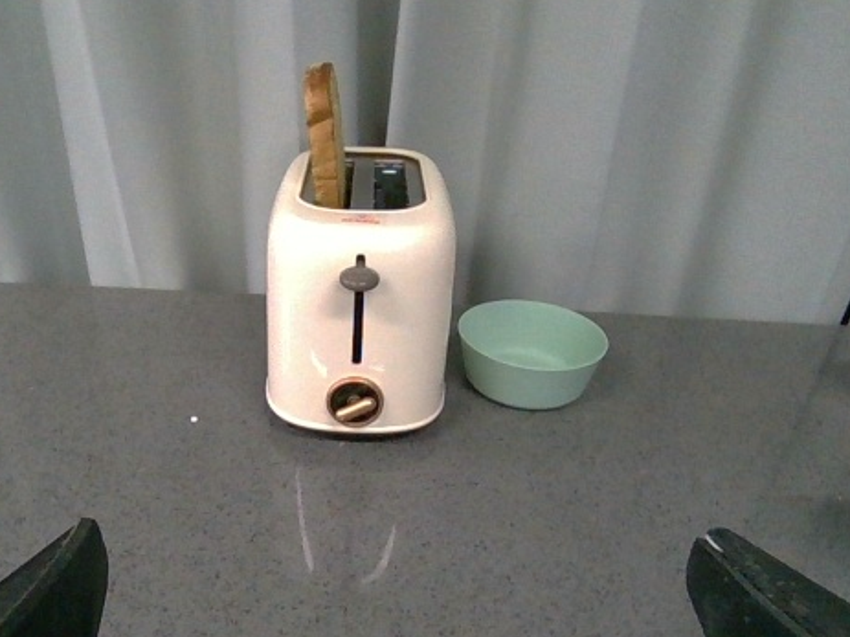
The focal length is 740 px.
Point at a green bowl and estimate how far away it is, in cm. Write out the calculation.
Location: (544, 338)
Edges: (463, 354), (604, 354)
Size in the image = 604 - 463 = 141 px
Real size ≈ 11.2 cm
Depth = focal length * real size / size in the image = 740 * 11.2 / 141 = 58.8 cm
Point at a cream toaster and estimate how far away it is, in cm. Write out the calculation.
Location: (357, 274)
Edges: (266, 287), (450, 294)
Size in the image = sqrt((450 - 266)^2 + (294 - 287)^2) = 184 px
Real size ≈ 12.2 cm
Depth = focal length * real size / size in the image = 740 * 12.2 / 184 = 49.1 cm
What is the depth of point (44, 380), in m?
0.619
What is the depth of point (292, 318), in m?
0.490
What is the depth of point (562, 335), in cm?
63.8
